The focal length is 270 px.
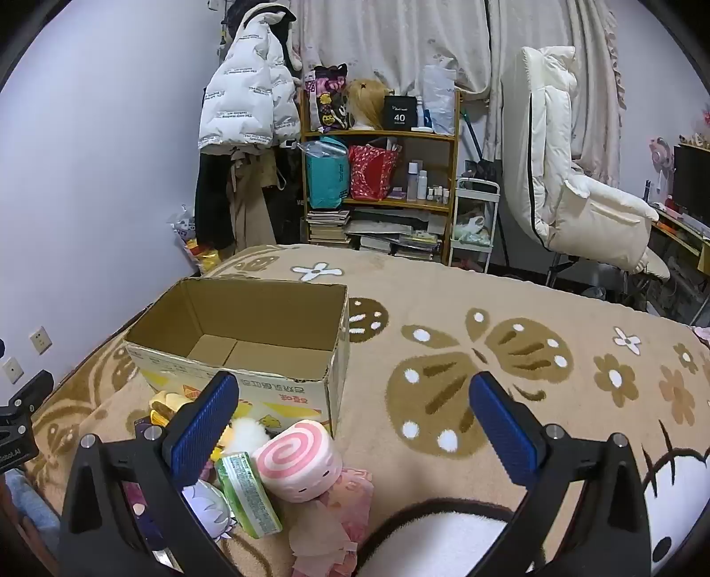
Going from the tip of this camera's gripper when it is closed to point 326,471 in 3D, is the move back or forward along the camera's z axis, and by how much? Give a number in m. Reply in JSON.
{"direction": "forward", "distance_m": 0.072}

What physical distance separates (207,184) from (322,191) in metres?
0.53

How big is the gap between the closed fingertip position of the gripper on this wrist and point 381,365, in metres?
0.24

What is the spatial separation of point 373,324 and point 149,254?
1191 millimetres

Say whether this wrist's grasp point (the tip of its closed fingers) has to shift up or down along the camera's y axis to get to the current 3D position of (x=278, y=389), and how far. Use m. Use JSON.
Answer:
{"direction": "down", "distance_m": 0.042}

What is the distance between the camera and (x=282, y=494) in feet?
0.61

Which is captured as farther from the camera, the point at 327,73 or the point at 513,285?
the point at 327,73

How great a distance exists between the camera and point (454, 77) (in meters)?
0.86

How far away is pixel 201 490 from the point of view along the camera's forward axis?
162 millimetres

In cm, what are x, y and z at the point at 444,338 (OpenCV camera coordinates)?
(13.9, 6.8, 40.3)

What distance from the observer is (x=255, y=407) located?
0.775 ft

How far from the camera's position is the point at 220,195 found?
1.05 meters

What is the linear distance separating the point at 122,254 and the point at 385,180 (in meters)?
1.24

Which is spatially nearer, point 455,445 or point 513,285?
point 455,445

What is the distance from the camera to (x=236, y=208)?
1153mm

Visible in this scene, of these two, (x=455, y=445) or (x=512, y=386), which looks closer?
(x=455, y=445)

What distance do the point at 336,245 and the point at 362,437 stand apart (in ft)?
3.66

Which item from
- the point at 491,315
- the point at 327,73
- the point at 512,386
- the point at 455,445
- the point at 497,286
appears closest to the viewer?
the point at 455,445

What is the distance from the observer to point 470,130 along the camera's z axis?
1.04 metres

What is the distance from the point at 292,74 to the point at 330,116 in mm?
373

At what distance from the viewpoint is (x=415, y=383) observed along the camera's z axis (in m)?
0.33

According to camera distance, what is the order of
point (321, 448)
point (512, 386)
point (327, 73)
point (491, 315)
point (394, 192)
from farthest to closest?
point (394, 192)
point (327, 73)
point (491, 315)
point (512, 386)
point (321, 448)

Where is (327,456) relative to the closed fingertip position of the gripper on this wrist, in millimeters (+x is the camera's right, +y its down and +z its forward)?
(-24, 101, 74)

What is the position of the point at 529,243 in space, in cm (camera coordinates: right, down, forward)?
(96.6, -28.6, 127.5)

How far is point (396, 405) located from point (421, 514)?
139 millimetres

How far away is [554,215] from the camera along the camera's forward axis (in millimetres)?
657

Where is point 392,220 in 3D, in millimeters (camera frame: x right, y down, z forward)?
(184, -352, 1266)
